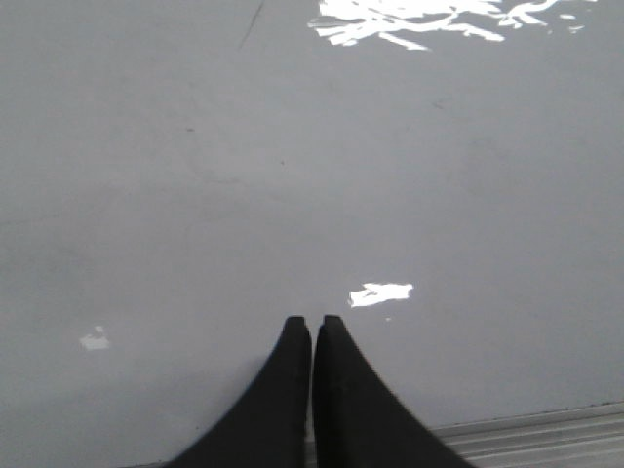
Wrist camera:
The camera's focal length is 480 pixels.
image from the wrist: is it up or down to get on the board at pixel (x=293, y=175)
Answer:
up
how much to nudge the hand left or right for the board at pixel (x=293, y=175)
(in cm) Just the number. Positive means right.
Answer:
-0.5
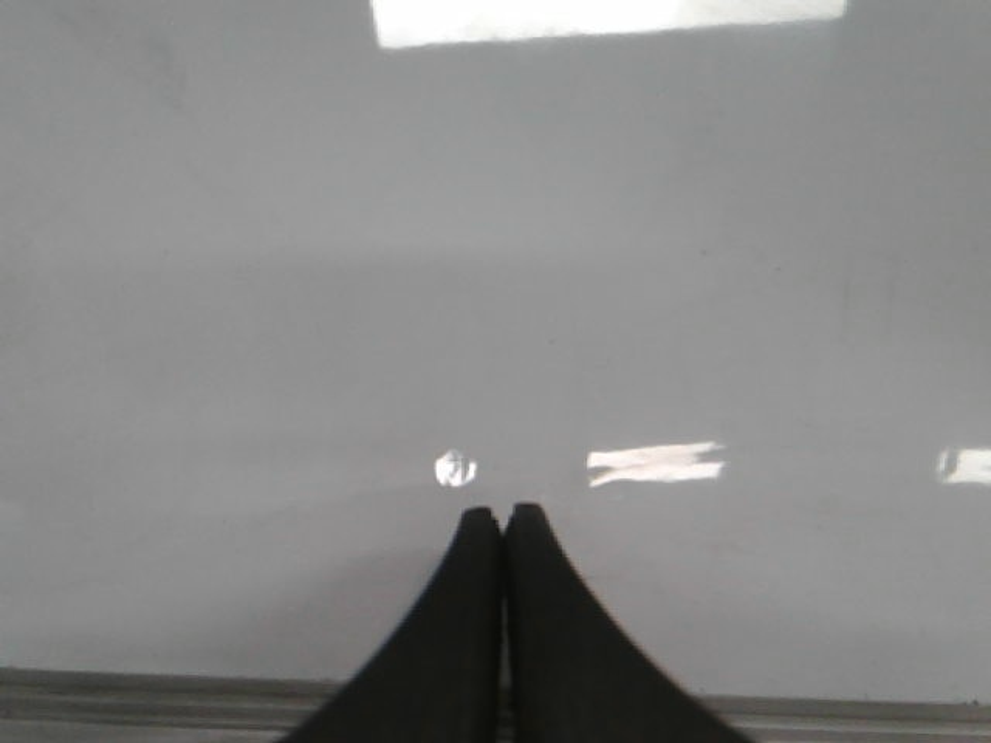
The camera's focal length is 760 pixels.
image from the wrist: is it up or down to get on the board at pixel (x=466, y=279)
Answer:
up
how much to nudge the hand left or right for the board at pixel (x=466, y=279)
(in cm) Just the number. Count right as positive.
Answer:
-0.7
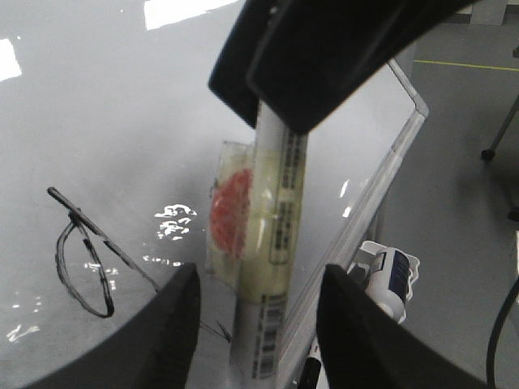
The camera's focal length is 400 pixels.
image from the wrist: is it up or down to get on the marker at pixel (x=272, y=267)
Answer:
up
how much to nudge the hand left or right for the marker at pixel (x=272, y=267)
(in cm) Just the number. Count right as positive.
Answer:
+0.4
